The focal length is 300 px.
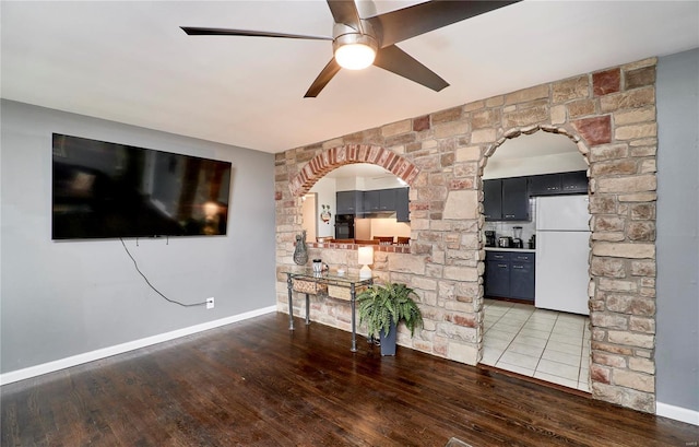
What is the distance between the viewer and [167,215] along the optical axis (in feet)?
11.5

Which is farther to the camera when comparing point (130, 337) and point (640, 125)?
point (130, 337)

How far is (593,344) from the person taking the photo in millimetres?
2293

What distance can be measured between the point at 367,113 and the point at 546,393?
2.87 meters

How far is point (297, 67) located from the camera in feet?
6.89

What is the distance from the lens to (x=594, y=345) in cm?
228

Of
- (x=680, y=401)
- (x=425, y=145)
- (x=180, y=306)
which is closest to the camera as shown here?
(x=680, y=401)

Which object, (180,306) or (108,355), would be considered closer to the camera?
(108,355)

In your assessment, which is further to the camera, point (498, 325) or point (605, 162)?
point (498, 325)

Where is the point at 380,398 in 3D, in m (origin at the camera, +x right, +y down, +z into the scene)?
(0.24, 1.35, 2.33)

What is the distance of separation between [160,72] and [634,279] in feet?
12.1

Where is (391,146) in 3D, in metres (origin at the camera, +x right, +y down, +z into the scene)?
(0.47, -0.85, 3.38)

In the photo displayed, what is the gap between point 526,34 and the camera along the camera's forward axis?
5.86ft

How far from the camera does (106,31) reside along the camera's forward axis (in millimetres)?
1700

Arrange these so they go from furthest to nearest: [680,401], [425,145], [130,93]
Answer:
1. [425,145]
2. [130,93]
3. [680,401]

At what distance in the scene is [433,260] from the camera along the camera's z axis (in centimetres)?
307

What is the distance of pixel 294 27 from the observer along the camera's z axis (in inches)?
67.1

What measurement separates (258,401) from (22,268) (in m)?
2.43

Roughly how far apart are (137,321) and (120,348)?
28cm

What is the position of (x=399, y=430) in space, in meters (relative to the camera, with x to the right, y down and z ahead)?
(0.32, 1.35, 1.98)

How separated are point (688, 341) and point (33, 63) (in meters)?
4.75

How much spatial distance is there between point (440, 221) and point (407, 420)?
1.74 metres

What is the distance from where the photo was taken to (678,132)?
202 cm
